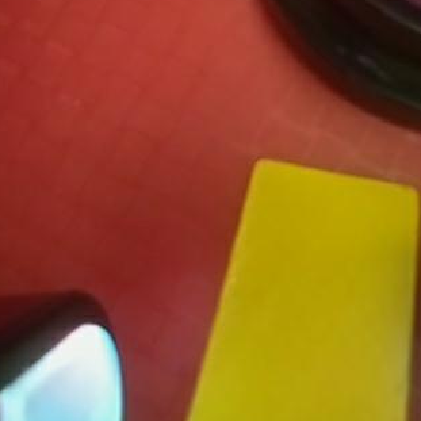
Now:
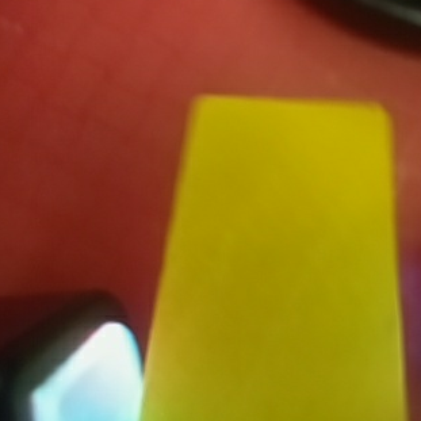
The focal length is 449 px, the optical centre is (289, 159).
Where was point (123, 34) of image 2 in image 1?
[171, 110]
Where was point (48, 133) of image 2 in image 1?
[105, 197]
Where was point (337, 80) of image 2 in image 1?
[357, 154]
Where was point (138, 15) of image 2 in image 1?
[184, 94]
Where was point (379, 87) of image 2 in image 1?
[394, 160]
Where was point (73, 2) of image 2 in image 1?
[126, 80]
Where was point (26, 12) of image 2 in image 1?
[84, 88]
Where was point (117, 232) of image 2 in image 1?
[166, 284]
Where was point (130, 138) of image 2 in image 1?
[178, 203]
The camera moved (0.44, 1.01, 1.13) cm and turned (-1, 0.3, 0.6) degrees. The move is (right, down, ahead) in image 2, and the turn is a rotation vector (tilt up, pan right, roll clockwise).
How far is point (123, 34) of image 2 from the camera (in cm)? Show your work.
In image 1: (171, 110)
Lens distortion: small
With the camera's turn undone = (171, 110) rotated by (1, -0.3, -0.6) degrees = (168, 103)
Shift in y = 103 − 34 = 69 px
Pixels from centre = 103 − 159 = -56 px
Depth = (focal length × move down − pixels from centre × move ahead) ÷ shift = (449 × 1.01 − (-56) × 1.13) ÷ 69 = (453.49 − (-63.28)) ÷ 69 = 516.77 ÷ 69 = 7.5 cm
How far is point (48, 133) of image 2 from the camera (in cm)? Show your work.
In image 1: (105, 197)
Lens distortion: too large to triangulate
Depth ≈ 7.1 cm
